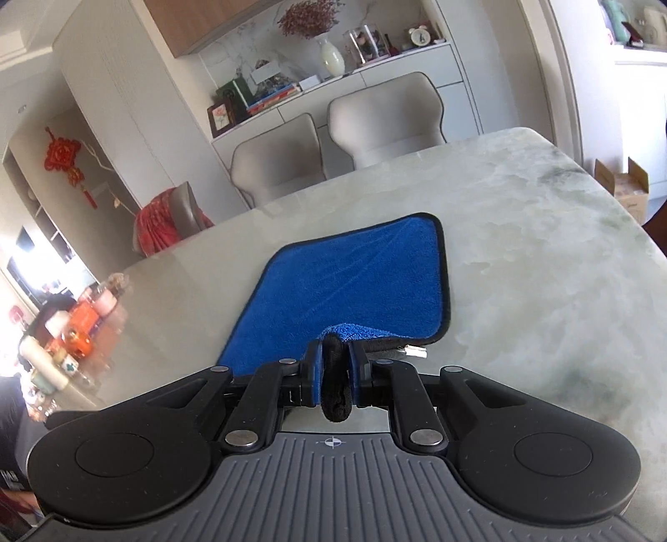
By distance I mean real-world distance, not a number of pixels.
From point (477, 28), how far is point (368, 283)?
1.274 m

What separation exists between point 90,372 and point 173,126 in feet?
4.341

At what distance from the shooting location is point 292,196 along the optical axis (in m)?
0.748

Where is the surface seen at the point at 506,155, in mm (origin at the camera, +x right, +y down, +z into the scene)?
(312, -221, 475)

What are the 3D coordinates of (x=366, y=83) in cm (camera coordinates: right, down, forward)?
(13.4, -82.0, 113.9)

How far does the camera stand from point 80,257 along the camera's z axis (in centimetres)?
217.6

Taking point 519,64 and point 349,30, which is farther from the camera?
point 349,30

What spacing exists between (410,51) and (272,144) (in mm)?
714

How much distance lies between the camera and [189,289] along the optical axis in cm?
60.8

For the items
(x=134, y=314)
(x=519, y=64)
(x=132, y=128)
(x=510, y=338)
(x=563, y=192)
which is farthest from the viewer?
(x=132, y=128)

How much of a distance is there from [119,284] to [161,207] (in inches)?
19.68

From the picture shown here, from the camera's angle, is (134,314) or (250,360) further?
(134,314)

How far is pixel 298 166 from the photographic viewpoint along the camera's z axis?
1224 millimetres

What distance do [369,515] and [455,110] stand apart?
4.726ft

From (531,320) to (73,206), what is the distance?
10.847 feet

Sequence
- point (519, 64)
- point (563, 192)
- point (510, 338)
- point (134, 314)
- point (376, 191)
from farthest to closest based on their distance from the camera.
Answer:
point (519, 64) > point (134, 314) > point (376, 191) > point (563, 192) > point (510, 338)

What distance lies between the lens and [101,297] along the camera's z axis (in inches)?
29.39

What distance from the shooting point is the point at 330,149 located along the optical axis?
4.157ft

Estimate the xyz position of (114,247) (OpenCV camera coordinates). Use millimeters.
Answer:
(-2162, -289, 2496)

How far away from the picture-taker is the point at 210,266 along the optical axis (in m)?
0.643

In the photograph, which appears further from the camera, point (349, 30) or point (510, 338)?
point (349, 30)

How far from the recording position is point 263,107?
4.503 feet

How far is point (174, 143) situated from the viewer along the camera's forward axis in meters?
1.411
